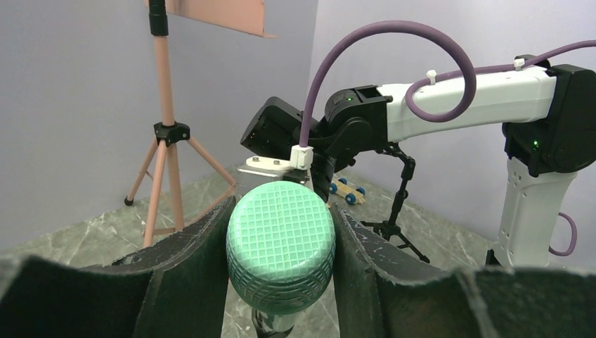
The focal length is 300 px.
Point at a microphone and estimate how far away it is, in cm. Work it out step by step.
Position in the image: (280, 239)
Edge pixels: (227, 259), (333, 259)
Span in the image = 333 - 227 = 106 px
Physical span: about 3.5 cm
Depth = focal length * physical span / span in the image = 300 * 3.5 / 106 = 9.9 cm
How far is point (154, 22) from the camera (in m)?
0.425
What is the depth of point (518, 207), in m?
0.413
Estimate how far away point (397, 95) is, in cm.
32.6
